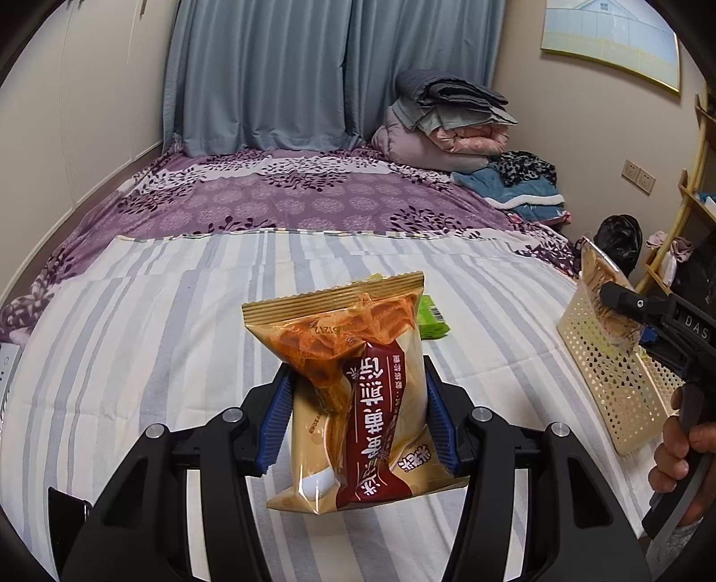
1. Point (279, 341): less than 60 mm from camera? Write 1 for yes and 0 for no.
0
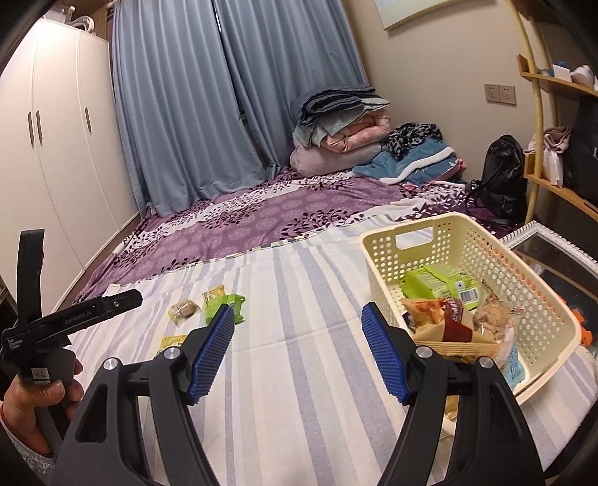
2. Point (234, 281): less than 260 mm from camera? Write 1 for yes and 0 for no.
0
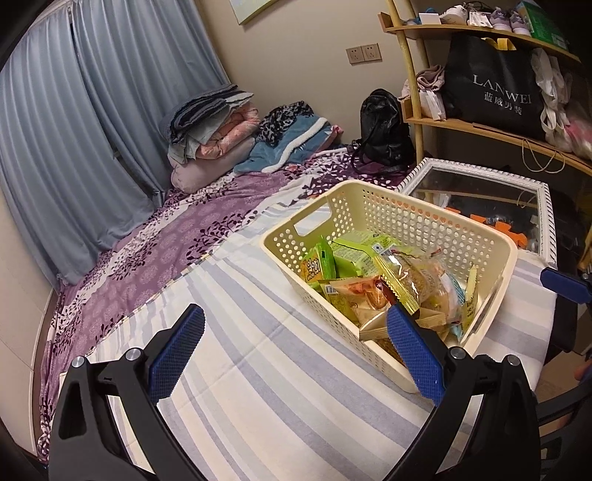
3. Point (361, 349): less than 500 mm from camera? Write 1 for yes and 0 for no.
1
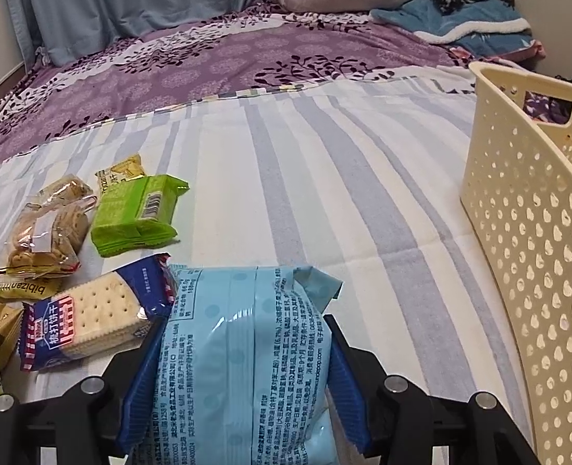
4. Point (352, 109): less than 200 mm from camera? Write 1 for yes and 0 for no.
0
